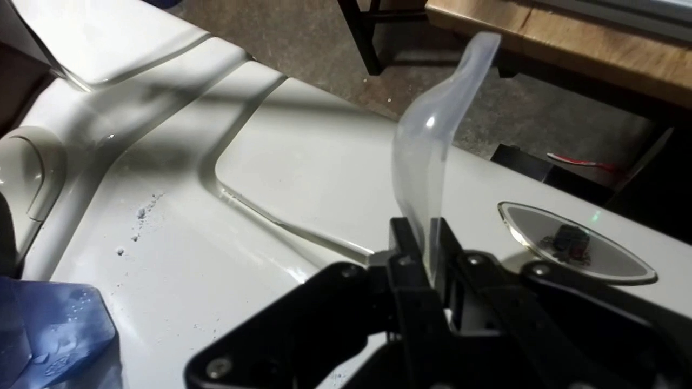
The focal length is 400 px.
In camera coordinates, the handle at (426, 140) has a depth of 169 mm.
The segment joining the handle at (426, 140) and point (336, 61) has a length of 1324 mm.
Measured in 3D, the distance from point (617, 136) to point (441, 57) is 539 mm.
